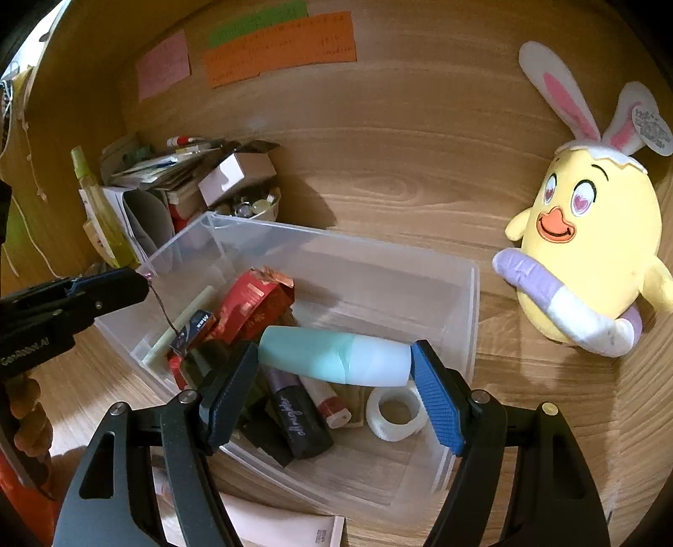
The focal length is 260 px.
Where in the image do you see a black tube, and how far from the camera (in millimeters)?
[299,425], 134 millimeters

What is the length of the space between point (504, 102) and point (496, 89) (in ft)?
0.050

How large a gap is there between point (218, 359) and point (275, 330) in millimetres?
60

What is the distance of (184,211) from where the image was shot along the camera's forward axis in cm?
28.6

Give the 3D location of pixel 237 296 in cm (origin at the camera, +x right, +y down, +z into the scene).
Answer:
(-8.2, 1.5, 21.7)

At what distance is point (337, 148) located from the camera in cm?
27.6

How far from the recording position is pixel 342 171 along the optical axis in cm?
29.4

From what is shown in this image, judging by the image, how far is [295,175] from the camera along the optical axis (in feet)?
1.040

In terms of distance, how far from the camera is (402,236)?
0.320 meters

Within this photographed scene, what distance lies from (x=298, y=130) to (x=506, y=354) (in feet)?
1.060

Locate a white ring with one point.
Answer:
(396, 415)

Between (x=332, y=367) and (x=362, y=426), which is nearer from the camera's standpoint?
(x=332, y=367)

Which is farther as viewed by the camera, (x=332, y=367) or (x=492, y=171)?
(x=492, y=171)

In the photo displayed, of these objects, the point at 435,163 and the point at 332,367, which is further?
the point at 435,163

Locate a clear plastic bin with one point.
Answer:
[337,236]

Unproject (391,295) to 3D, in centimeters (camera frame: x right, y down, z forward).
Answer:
(5.0, 1.3, 21.1)

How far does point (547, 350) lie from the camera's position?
0.171 meters

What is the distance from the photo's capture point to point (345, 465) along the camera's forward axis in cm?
13.7

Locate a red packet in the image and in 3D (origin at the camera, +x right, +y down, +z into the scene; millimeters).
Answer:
(253, 303), at (-64, 19, 203)

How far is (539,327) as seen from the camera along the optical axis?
164 mm

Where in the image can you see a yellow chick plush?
[589, 236]

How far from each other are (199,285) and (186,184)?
0.133 m
